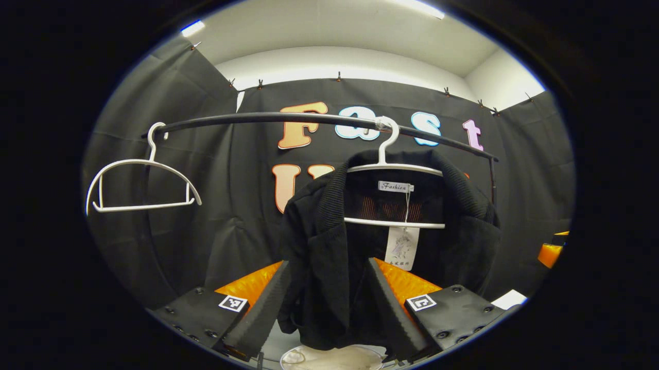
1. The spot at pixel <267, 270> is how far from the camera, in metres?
0.108 m
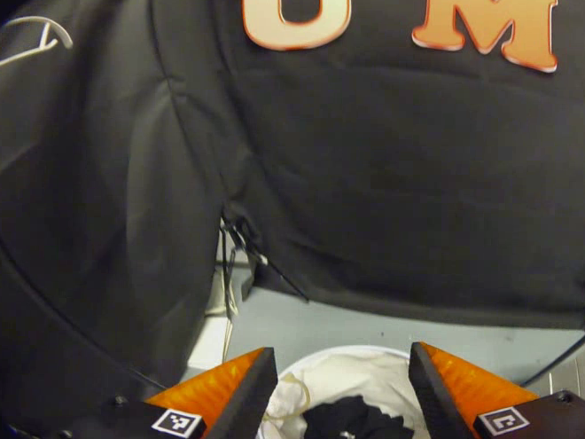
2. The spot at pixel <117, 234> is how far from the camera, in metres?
0.700 m
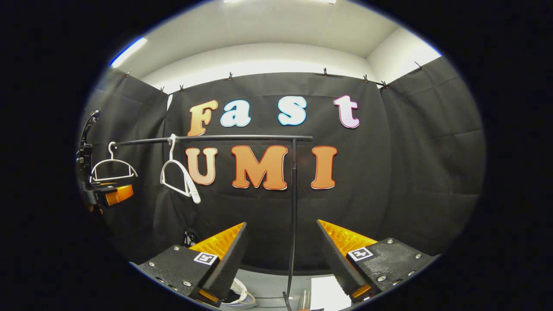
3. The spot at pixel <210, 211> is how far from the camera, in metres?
0.942 m
